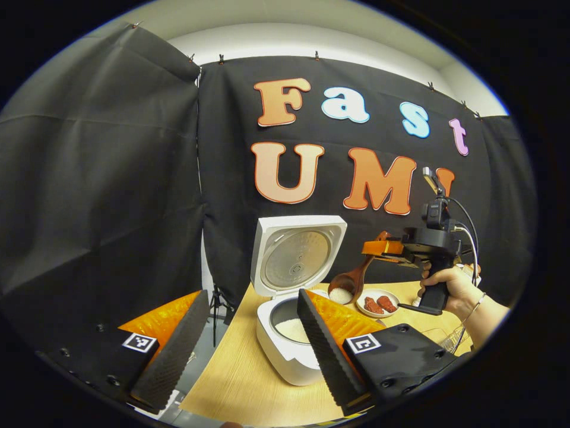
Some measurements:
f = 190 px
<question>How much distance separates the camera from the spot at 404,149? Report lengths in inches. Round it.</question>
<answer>28 inches</answer>
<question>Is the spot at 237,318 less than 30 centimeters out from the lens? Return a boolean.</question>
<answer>false</answer>
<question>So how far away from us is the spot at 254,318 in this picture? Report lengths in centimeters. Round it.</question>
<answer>54 centimeters</answer>
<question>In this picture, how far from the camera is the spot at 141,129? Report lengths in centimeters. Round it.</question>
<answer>42 centimeters</answer>
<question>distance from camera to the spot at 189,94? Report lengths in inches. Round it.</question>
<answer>26 inches</answer>
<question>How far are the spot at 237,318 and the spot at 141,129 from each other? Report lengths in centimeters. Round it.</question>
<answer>79 centimeters</answer>
